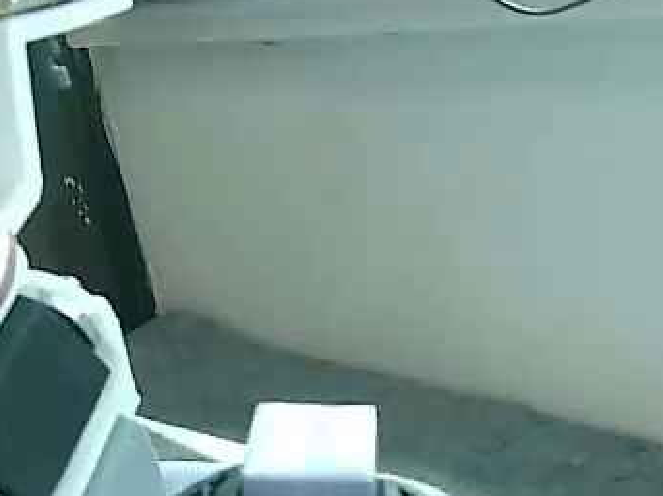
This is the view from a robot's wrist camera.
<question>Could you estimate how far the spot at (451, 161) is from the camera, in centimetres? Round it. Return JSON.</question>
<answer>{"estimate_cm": 53}</answer>
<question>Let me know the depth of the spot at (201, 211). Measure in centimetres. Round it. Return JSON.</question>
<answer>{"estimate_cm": 71}</answer>
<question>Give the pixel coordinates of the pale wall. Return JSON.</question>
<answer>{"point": [588, 251]}</answer>
